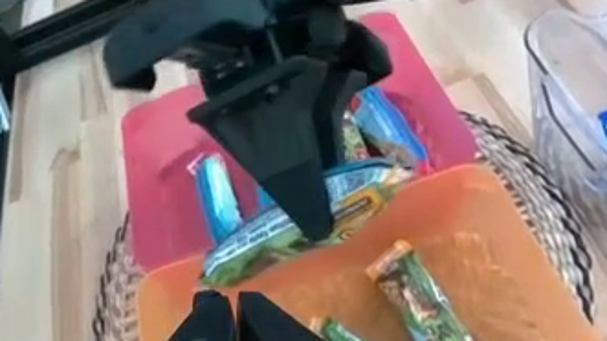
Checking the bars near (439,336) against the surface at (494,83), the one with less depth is the bars near (439,336).
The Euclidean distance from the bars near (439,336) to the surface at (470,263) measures 77 mm.
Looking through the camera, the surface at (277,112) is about 262 mm away.
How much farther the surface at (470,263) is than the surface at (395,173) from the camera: 185 mm.
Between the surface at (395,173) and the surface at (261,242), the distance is 68 mm.
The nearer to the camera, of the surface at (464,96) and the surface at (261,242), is the surface at (261,242).
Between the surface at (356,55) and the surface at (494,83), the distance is 275 mm.
